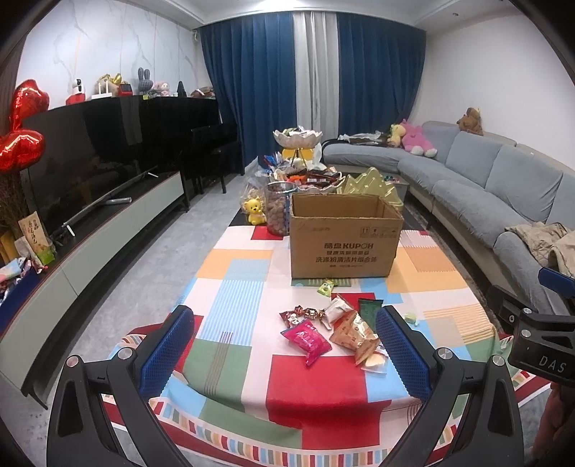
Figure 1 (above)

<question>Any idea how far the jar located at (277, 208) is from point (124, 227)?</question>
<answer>3.5 ft.</answer>
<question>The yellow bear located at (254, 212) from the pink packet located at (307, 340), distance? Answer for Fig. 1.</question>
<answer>1.6 ft.</answer>
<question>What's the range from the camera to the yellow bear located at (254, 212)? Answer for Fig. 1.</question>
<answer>2.3 ft.</answer>
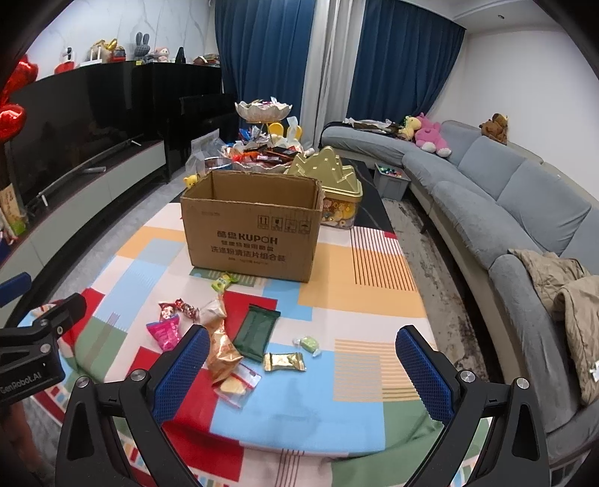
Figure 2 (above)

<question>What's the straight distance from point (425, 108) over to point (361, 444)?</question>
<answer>10.3 ft.</answer>
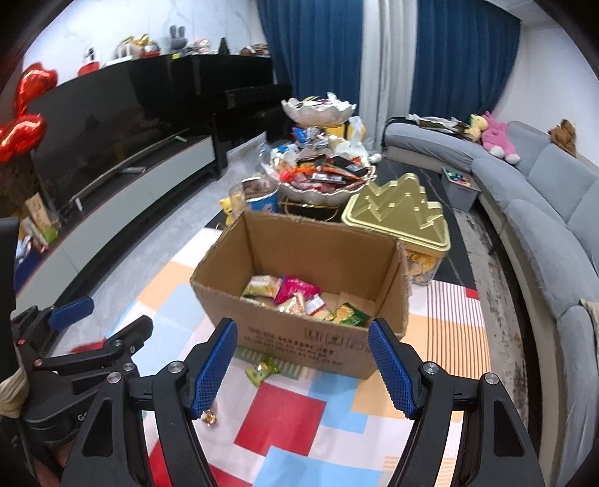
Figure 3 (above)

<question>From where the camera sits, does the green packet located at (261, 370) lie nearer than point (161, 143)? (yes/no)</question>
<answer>Yes.</answer>
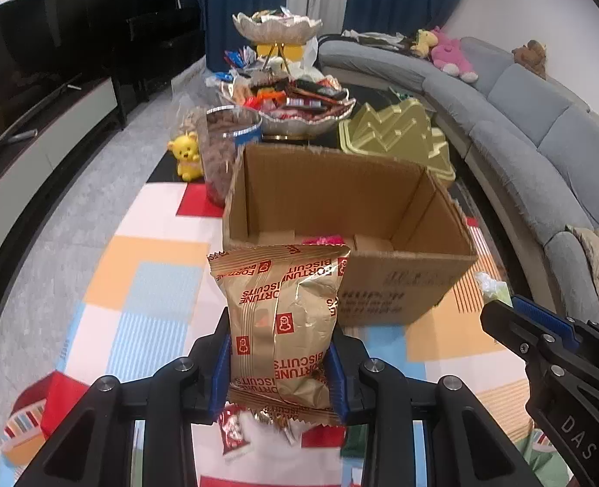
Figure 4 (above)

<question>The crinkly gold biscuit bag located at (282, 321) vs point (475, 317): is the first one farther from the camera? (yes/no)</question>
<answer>No.</answer>
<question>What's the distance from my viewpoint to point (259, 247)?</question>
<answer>0.4 ft.</answer>
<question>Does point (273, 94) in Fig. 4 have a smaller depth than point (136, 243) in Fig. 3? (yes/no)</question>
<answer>Yes.</answer>
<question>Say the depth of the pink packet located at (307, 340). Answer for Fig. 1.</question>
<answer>1.1 ft.</answer>
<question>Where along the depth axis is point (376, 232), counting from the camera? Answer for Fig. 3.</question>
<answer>1.0 ft.</answer>
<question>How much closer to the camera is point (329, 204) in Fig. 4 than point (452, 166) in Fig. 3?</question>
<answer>3.6 ft.</answer>
